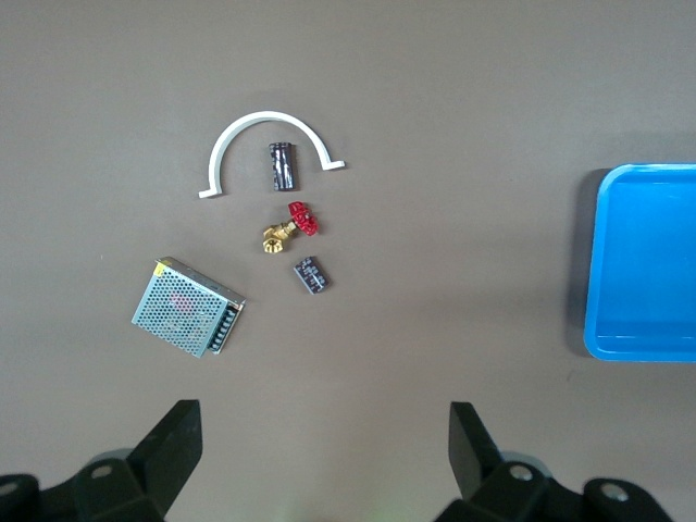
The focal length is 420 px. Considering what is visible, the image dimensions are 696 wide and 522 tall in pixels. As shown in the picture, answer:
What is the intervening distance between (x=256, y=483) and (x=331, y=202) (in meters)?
0.460

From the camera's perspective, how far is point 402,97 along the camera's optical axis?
0.556 meters

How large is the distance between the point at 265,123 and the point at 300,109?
51 mm

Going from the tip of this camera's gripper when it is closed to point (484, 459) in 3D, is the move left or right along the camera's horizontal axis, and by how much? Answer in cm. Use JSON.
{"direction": "right", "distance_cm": 4.7}

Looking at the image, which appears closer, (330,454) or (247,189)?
(247,189)

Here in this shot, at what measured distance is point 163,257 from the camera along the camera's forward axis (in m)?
0.610

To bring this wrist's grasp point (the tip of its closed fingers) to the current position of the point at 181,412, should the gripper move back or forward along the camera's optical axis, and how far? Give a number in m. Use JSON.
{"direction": "back", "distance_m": 0.027}

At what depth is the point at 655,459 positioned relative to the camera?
62.8 cm

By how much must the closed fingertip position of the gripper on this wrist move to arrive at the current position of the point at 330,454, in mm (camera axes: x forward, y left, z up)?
(489, 23, -231)

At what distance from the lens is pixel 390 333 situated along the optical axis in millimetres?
614

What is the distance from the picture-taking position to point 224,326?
59.9 centimetres

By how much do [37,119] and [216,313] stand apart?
36.8 centimetres

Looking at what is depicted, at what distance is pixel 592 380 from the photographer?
612 millimetres

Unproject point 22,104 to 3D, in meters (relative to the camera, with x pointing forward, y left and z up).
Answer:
(0.578, 0.455, 0.222)

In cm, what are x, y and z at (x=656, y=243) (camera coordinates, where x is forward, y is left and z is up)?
(57.0, -41.6, 3.1)

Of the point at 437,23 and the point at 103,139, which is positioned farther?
the point at 103,139

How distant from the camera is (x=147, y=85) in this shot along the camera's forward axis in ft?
1.862

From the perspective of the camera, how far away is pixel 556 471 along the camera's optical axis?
63.9 centimetres

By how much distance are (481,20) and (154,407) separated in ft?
2.373

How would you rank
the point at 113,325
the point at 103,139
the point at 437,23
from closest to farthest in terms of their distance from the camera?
the point at 437,23 → the point at 103,139 → the point at 113,325

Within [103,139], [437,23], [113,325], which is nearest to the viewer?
[437,23]

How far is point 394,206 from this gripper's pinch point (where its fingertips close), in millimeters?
447

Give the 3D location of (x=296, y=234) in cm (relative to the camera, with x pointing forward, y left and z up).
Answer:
(59.5, 7.8, 4.4)

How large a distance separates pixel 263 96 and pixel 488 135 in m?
0.305

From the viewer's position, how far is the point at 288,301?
2.011 ft

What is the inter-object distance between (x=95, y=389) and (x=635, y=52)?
35.49 inches

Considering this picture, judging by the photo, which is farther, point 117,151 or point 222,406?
point 222,406
